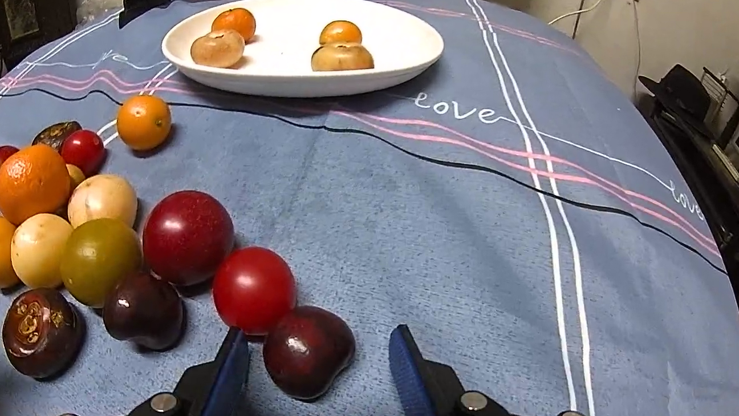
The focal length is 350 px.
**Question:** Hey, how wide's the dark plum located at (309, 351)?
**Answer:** 2.7cm

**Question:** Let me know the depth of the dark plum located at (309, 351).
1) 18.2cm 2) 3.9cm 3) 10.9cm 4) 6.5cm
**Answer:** 3)

